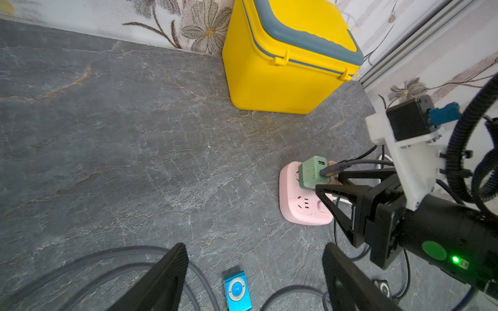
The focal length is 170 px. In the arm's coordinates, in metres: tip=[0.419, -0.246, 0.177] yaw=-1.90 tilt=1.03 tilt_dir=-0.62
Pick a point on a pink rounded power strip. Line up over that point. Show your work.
Pink rounded power strip: at (303, 210)
Where the gripper would land: (198, 253)
Gap right in the image ≈ 0.152 m
Gap up in the image ≈ 0.057 m
Image right, in the arm's axes = (cos(yaw), sin(yaw)) = (cos(-1.90), sin(-1.90)) = (-0.323, -0.946)
Image up, in the arm's axes = (-sin(yaw), cos(yaw)) = (0.946, -0.323)
Move = gap right · image right + gap up · image up = 0.152 · (-0.323, -0.946) + 0.057 · (0.946, -0.323) = (0.005, -0.162) m
Goal = tip + move = (0.419, -0.246) + (0.005, -0.162) = (0.424, -0.408) m
Distance to move = √(0.005² + (-0.162)²) = 0.162 m
Already lined up (within 0.02 m)? 0.162 ≥ 0.02, so no
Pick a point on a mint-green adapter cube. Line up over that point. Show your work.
Mint-green adapter cube: at (310, 178)
Where the gripper would land: (198, 253)
Gap right in the image ≈ 0.148 m
Gap up in the image ≈ 0.097 m
Image right, in the arm's axes = (cos(yaw), sin(yaw)) = (cos(-1.90), sin(-1.90)) = (-0.323, -0.946)
Image up, in the arm's axes = (-sin(yaw), cos(yaw)) = (0.946, -0.323)
Move = gap right · image right + gap up · image up = 0.148 · (-0.323, -0.946) + 0.097 · (0.946, -0.323) = (0.044, -0.171) m
Goal = tip + move = (0.419, -0.246) + (0.044, -0.171) = (0.463, -0.417) m
Distance to move = √(0.044² + (-0.171)²) = 0.177 m
Already lined up (within 0.02 m)? 0.177 ≥ 0.02, so no
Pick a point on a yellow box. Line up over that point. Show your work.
Yellow box: at (293, 54)
Where the gripper would land: (198, 253)
Gap right in the image ≈ 0.072 m
Gap up in the image ≈ 0.229 m
Image right, in the arm's axes = (cos(yaw), sin(yaw)) = (cos(-1.90), sin(-1.90)) = (-0.323, -0.946)
Image up, in the arm's axes = (-sin(yaw), cos(yaw)) = (0.946, -0.323)
Move = gap right · image right + gap up · image up = 0.072 · (-0.323, -0.946) + 0.229 · (0.946, -0.323) = (0.193, -0.142) m
Goal = tip + move = (0.419, -0.246) + (0.193, -0.142) = (0.612, -0.388) m
Distance to move = √(0.193² + (-0.142)²) = 0.240 m
Already lined up (within 0.02 m)? 0.240 ≥ 0.02, so no
